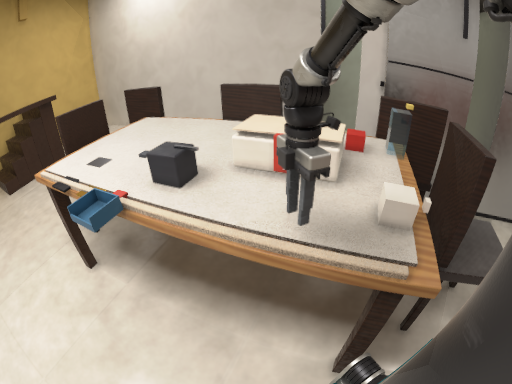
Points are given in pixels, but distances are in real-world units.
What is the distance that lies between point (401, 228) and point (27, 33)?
537.8cm

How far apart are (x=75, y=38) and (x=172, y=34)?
2282 mm

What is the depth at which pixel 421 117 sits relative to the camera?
114.5cm

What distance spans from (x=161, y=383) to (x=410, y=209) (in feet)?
3.921

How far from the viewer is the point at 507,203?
5.007 ft

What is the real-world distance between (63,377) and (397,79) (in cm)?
276.5

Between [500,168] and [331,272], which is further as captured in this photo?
[500,168]

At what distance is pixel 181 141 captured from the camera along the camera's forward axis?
4.199 feet

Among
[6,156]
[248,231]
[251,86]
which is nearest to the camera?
[248,231]

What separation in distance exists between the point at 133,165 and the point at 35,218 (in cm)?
192.9

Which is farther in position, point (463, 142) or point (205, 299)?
point (205, 299)

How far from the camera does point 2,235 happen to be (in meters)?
1.646

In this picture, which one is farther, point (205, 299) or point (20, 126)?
point (20, 126)

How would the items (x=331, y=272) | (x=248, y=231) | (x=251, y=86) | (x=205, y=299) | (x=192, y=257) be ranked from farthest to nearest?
(x=192, y=257) > (x=251, y=86) > (x=205, y=299) > (x=248, y=231) > (x=331, y=272)

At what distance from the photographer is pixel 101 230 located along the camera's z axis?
178.7 centimetres

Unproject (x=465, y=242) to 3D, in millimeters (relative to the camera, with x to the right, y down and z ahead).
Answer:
(954, 230, 874)

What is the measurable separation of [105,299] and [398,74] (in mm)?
2454

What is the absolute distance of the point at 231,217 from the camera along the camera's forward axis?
2.366ft

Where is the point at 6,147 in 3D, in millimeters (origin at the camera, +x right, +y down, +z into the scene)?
(-4101, -731, 2723)

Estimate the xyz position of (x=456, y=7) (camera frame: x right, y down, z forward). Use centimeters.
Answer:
(141.2, -129.9, 105.9)

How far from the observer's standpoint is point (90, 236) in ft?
5.643

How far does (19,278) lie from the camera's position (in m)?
1.261

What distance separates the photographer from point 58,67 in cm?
328.8
